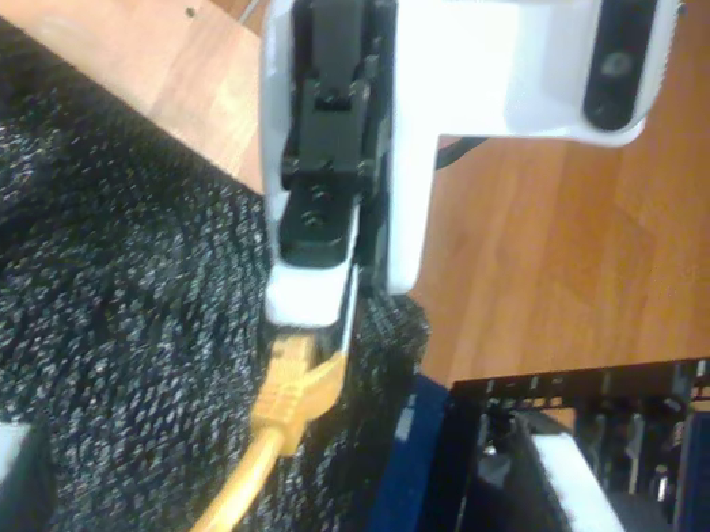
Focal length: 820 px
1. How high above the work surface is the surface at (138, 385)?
Its height is 0 millimetres.
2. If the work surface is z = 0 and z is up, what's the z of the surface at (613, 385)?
Its height is 111 millimetres.
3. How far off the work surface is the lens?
It's 478 millimetres up.
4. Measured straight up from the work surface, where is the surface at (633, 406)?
Its height is 130 millimetres.
